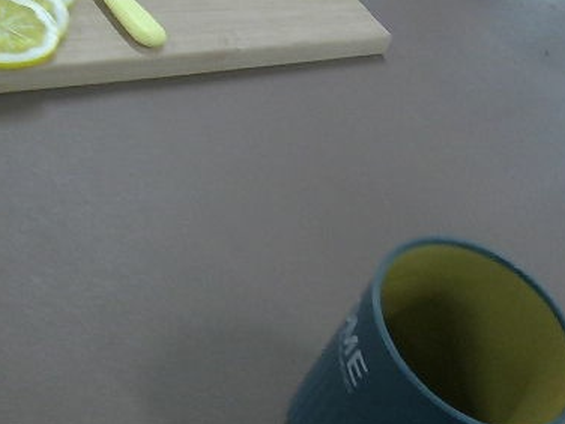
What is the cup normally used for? Holding drinks.
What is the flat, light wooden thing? A cutting board.
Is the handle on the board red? No, it's pale yellow.
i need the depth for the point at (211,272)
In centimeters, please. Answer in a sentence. It's roughly 34.3 cm from the lens.
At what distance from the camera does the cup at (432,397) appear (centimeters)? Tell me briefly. Maybe 21.2 cm.
